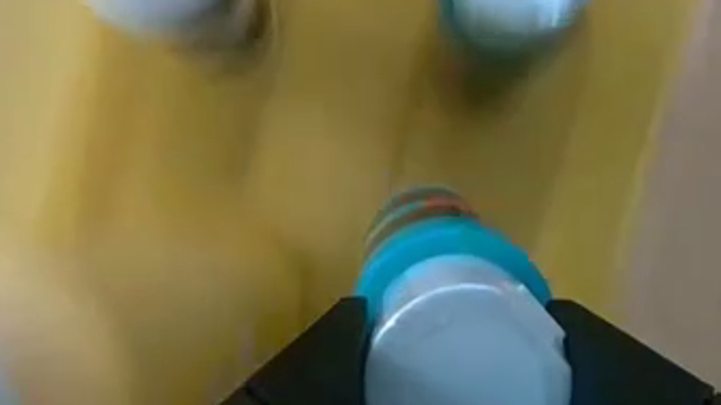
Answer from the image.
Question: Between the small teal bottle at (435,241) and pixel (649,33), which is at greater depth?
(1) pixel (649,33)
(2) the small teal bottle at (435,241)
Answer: 1

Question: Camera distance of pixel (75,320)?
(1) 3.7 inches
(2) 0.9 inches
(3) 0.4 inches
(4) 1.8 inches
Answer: 1

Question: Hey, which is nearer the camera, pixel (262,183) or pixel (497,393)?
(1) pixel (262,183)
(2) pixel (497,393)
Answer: 2

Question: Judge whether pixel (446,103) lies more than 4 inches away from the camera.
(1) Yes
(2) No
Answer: 1

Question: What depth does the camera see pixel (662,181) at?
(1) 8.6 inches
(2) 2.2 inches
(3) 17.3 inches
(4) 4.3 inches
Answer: 1

